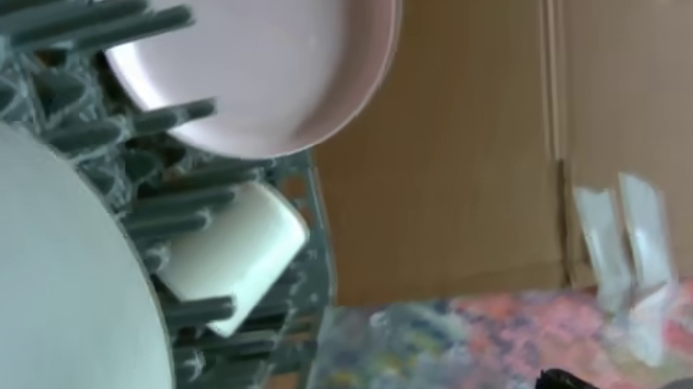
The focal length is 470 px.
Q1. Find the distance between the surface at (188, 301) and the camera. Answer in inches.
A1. It's 10.5 inches away.

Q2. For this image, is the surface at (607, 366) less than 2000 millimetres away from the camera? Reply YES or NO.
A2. YES

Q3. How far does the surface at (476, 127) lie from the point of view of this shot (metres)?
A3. Roughly 0.758 metres.

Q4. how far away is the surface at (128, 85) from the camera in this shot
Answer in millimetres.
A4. 288 millimetres.

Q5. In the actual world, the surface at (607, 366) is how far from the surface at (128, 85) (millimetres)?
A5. I get 885 millimetres.

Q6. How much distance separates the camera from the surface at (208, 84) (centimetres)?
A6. 31.3 centimetres, roughly.

